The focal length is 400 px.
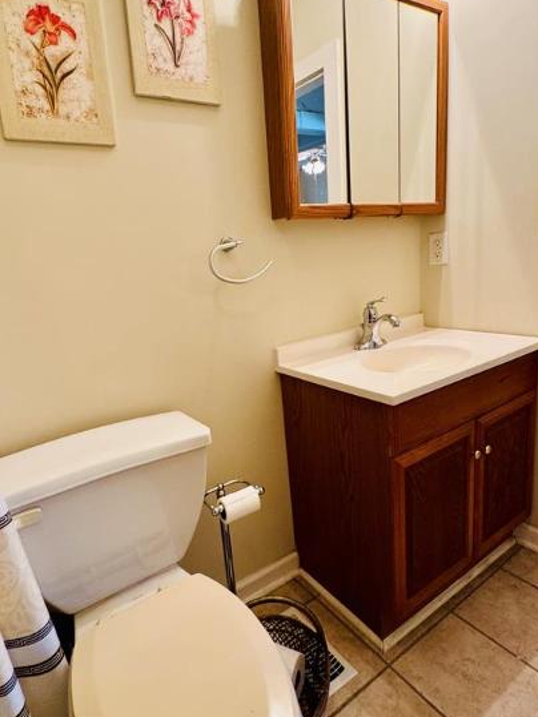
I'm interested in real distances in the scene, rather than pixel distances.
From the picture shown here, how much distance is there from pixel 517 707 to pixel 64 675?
1.08m

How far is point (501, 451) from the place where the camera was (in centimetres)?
139

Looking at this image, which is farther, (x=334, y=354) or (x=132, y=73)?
(x=334, y=354)

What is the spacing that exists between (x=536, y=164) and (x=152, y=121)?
1.20 meters

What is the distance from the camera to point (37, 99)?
0.82 meters

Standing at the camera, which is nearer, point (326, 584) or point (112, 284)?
point (112, 284)

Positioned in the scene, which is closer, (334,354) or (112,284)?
(112,284)

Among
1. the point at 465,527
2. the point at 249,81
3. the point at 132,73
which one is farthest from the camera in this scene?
the point at 465,527

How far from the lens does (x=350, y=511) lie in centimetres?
120

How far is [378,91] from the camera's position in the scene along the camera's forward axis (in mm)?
1354

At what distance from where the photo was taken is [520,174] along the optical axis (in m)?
1.37

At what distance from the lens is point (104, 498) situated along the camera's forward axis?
82 centimetres

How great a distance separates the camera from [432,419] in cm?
112

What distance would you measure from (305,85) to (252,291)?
0.62 m

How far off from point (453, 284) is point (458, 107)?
626 millimetres

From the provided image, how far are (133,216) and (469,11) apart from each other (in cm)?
135

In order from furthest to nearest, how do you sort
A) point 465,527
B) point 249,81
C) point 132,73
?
1. point 465,527
2. point 249,81
3. point 132,73

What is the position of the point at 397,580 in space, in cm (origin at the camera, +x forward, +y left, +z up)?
(114, -34, -59)

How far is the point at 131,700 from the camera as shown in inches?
26.0

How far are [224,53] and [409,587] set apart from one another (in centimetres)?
157

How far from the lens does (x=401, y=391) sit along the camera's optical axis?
3.23 feet

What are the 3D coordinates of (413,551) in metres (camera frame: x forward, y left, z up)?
(1.17, -0.39, -0.53)

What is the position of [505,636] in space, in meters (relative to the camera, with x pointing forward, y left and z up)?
(1.27, -0.68, -0.81)
